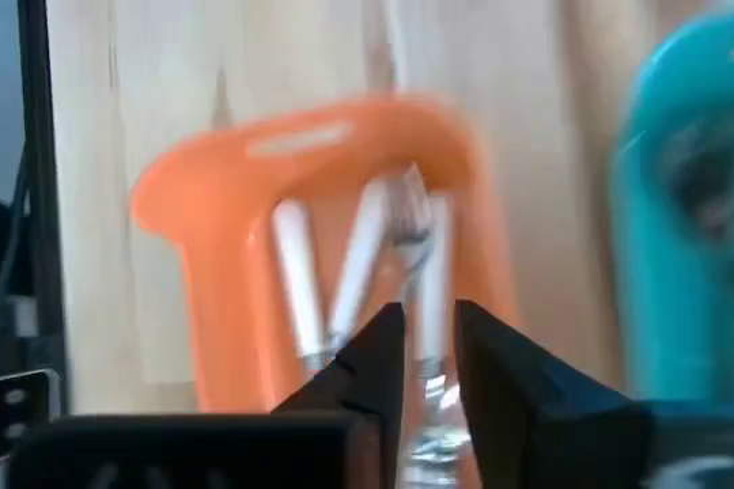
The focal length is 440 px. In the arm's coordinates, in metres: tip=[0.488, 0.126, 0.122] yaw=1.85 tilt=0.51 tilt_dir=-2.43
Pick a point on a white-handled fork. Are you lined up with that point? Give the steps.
White-handled fork: pixel (423, 294)
Going straight down, the gripper lands at: (463, 305)
Error right in the image ≈ -0.019 m
Error up in the image ≈ 0.006 m
Image right, in the arm's axes = (cos(yaw), sin(yaw)) = (cos(1.85), sin(1.85)) = (-0.276, 0.961)
Image up, in the arm's axes = (-sin(yaw), cos(yaw)) = (-0.961, -0.276)
Move = error right × image right + error up × image up = -0.019 × (-0.276, 0.961) + 0.006 × (-0.961, -0.276) = (-0.001, -0.020) m
Goal = tip + move = (0.488, 0.126) + (-0.001, -0.020) = (0.487, 0.106) m
Distance to move = √((-0.001)² + (-0.020)²) = 0.02002 m
Lined up (within 0.02 m)? 0.02002 ≥ 0.02, so no
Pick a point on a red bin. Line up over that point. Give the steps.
Red bin: pixel (203, 284)
Going straight down, the gripper lands at: (463, 305)
Error right in the image ≈ -0.120 m
Error up in the image ≈ 0.009 m
Image right, in the arm's axes = (cos(yaw), sin(yaw)) = (cos(1.85), sin(1.85)) = (-0.276, 0.961)
Image up, in the arm's axes = (-sin(yaw), cos(yaw)) = (-0.961, -0.276)
Move = error right × image right + error up × image up = -0.120 × (-0.276, 0.961) + 0.009 × (-0.961, -0.276) = (0.024, -0.118) m
Goal = tip + move = (0.488, 0.126) + (0.024, -0.118) = (0.512, 0.008) m
Distance to move = √(0.024² + (-0.118)²) = 0.120 m
Lined up before moving (within 0.02 m)? 0.120 ≥ 0.02, so no
